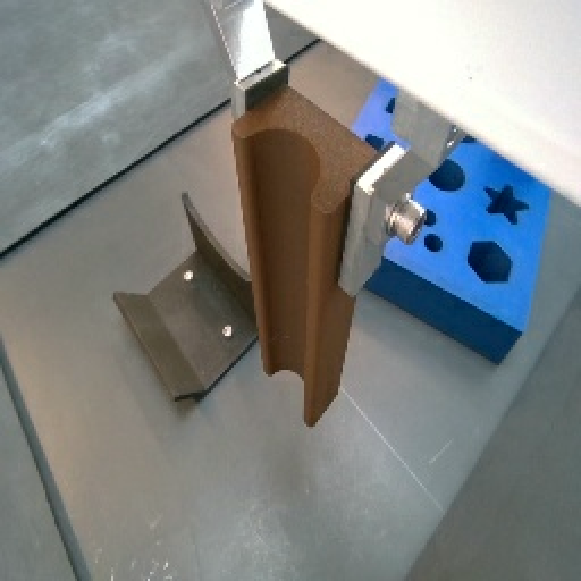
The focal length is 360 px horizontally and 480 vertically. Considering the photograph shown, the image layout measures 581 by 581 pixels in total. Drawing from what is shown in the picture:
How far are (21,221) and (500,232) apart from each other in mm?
565

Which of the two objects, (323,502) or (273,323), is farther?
(323,502)

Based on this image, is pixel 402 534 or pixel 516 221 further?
pixel 516 221

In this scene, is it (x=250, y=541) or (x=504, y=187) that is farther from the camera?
(x=504, y=187)

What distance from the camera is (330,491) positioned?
311 mm

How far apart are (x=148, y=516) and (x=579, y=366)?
39.5 centimetres

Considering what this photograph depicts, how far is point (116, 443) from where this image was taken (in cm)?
33.8

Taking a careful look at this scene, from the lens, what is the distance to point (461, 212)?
378 mm

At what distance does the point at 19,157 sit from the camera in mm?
448

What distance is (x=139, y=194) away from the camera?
1.591 feet

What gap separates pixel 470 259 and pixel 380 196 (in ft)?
1.071

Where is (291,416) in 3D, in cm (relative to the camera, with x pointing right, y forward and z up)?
(0.7, 34.2, -8.9)

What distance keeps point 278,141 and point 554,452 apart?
0.953 feet

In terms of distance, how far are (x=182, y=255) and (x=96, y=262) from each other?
108mm

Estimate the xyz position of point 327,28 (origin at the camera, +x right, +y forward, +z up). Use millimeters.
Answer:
(11, 88, 50)

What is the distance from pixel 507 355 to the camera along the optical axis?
358 millimetres

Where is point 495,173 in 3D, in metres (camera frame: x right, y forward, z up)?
(0.241, 0.401, 0.102)

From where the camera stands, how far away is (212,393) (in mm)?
356

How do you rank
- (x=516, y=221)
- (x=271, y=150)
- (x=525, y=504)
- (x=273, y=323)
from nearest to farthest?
(x=271, y=150) → (x=273, y=323) → (x=525, y=504) → (x=516, y=221)

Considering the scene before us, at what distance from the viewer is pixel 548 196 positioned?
0.382 meters

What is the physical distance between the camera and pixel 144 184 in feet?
1.618

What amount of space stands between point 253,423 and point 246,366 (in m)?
0.046

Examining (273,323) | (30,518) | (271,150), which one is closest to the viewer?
(271,150)
